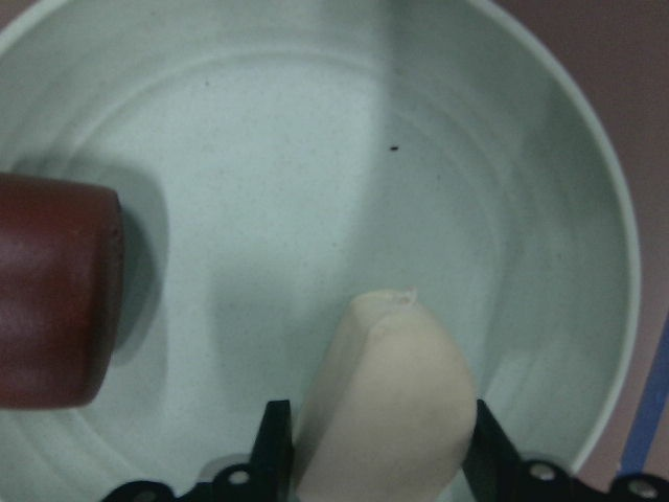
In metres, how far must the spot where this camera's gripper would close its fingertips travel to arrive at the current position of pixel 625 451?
0.099

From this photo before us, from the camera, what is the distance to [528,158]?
5.41 inches

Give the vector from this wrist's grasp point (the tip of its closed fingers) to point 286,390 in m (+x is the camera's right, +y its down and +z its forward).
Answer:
(-0.029, -0.012, 0.001)

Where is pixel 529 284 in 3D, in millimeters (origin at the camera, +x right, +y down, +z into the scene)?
(60, 11, 151)

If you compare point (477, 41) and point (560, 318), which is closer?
point (477, 41)

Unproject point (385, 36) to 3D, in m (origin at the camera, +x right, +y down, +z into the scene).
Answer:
(0.012, -0.057, 0.128)

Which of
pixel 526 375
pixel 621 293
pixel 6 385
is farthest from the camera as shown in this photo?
pixel 526 375

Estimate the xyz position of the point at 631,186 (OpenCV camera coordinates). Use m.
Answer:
(0.093, -0.020, 0.153)

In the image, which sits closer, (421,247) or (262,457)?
(262,457)

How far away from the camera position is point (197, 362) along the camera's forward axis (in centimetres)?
15.7

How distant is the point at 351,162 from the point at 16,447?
0.132 m

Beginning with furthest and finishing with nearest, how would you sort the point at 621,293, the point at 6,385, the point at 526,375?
the point at 526,375
the point at 621,293
the point at 6,385

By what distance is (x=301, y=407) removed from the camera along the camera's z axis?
6.07 inches

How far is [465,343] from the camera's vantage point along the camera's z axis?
0.161 meters

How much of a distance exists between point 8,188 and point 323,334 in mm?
95

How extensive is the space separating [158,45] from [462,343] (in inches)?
5.00

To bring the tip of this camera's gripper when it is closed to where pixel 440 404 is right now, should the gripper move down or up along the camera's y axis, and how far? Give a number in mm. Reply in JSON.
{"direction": "up", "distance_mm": 19}

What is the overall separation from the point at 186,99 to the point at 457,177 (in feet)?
0.266

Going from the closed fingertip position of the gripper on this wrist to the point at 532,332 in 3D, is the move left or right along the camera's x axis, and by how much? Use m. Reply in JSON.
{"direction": "right", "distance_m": 0.050}

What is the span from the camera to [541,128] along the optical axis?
0.131 m

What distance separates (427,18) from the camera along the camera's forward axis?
0.403 feet

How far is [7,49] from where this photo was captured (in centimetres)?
11.4

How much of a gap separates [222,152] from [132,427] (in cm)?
9.5

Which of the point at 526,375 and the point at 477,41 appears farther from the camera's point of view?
the point at 526,375

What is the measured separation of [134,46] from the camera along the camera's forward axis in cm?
12.4

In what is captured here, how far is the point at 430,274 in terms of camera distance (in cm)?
15.4

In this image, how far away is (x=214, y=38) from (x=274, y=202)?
47 mm
